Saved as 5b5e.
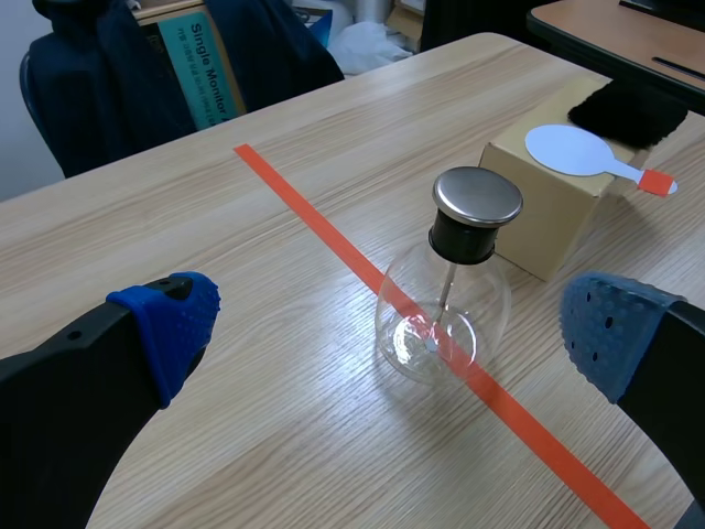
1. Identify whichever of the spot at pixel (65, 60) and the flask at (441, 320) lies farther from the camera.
The spot at pixel (65, 60).
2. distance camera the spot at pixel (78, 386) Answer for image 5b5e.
7.1 cm.
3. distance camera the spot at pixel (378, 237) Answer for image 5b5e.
42.5 cm.
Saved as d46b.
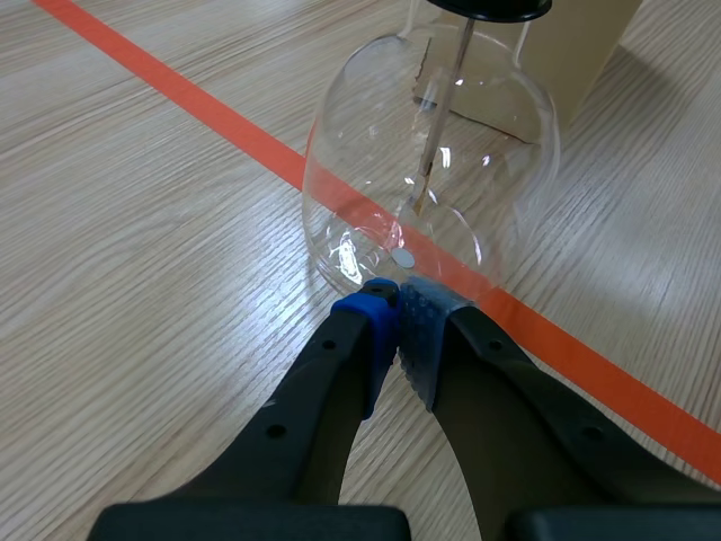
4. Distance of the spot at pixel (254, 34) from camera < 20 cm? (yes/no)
No.
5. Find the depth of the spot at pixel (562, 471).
6.4 cm.
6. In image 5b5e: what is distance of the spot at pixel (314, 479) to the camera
28.4 cm.
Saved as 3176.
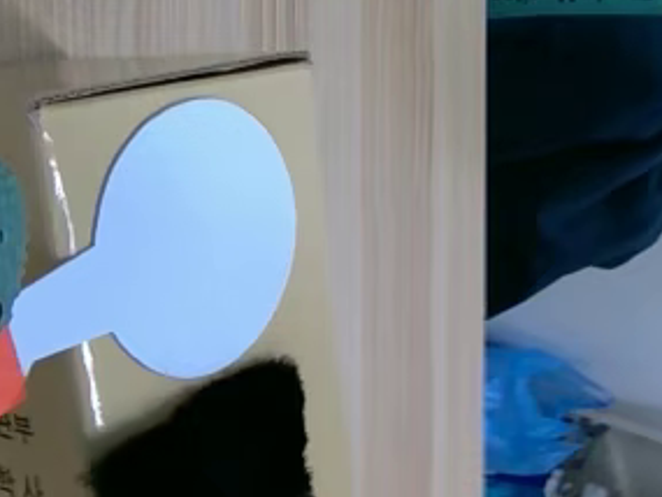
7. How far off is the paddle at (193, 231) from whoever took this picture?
23.9 cm.
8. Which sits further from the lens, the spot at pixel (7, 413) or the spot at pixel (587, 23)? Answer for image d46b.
The spot at pixel (587, 23).
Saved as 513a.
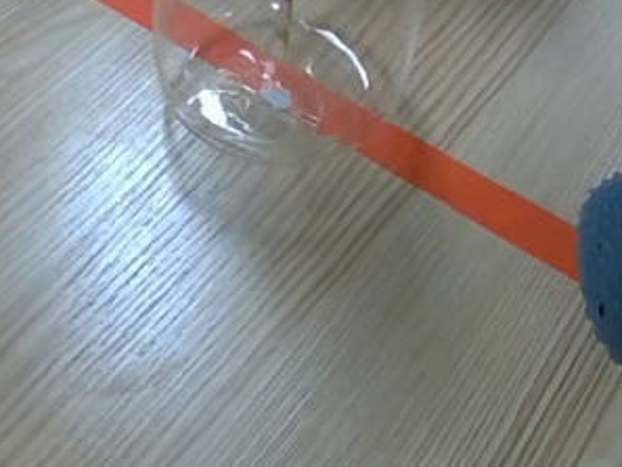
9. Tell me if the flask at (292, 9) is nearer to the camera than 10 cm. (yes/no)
No.
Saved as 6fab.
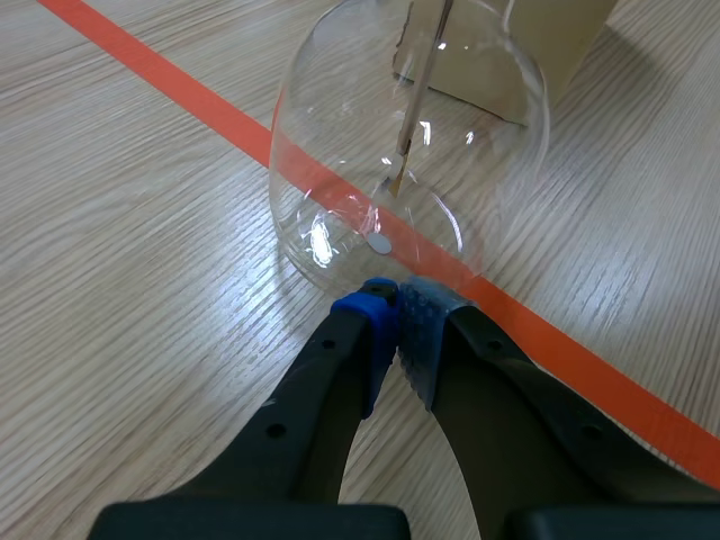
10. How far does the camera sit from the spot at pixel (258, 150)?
21.6 cm.
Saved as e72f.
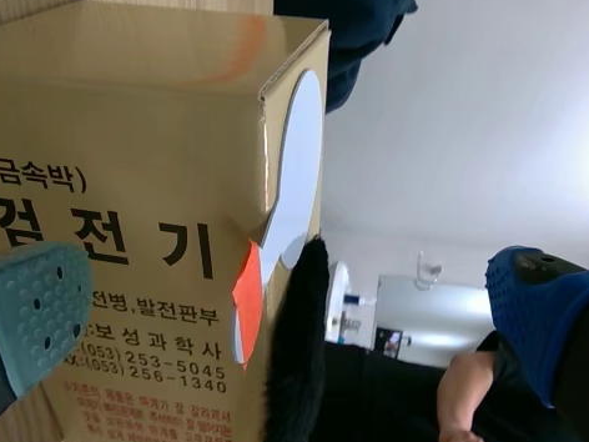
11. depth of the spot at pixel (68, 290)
10.3 cm.
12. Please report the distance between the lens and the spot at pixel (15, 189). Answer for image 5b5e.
121.8 cm.
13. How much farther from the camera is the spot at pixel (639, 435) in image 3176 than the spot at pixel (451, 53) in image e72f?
78.0 cm.
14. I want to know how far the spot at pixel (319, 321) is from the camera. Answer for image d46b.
18.6 cm.
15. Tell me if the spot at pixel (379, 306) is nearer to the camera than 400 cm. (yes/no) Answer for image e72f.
Yes.
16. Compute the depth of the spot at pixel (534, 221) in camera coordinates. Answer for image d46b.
23.1 cm.
